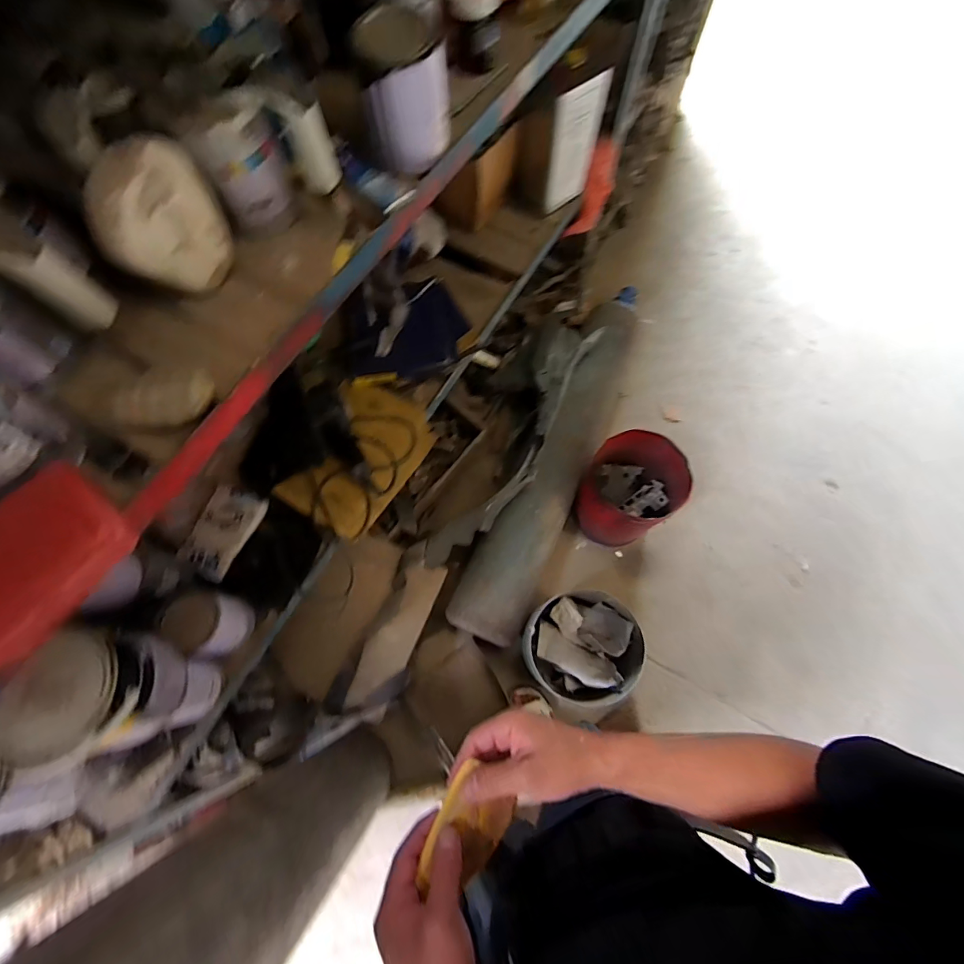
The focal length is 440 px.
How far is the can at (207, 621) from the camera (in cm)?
77.0
